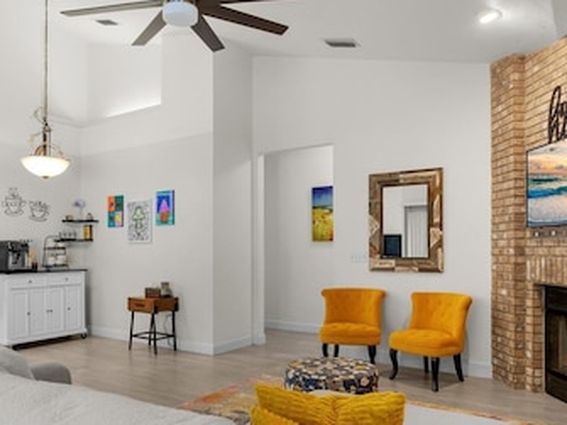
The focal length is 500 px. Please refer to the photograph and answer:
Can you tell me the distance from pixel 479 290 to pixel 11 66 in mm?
6154

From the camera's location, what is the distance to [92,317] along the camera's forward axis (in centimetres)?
701

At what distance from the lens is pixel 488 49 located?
172 inches

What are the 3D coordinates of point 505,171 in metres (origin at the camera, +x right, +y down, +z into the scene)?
(1.93, -0.34, 4.43)

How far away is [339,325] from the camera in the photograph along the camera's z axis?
4.86m

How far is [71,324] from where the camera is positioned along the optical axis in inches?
260

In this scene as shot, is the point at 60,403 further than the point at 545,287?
No

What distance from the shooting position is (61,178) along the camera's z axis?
7096 mm

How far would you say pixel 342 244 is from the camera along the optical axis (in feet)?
18.0

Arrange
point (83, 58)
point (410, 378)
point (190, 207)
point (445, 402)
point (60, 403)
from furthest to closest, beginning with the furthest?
point (83, 58) > point (190, 207) > point (410, 378) > point (445, 402) > point (60, 403)

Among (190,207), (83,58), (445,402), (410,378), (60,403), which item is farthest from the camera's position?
(83,58)

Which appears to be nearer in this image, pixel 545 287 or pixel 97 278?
pixel 545 287

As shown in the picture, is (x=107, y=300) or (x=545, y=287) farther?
(x=107, y=300)

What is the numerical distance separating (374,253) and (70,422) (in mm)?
4311

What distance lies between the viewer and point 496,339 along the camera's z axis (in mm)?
4485

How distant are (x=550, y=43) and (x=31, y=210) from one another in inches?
242

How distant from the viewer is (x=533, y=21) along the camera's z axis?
12.3 ft

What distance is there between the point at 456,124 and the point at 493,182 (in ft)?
2.22

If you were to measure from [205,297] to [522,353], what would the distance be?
3.36 meters

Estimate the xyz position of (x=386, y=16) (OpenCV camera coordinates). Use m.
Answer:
(0.80, -1.51, 4.04)

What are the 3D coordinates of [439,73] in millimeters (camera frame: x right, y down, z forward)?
(1507, -1327, 4991)

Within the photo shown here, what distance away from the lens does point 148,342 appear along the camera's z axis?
20.7ft

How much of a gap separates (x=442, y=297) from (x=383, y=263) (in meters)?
0.75
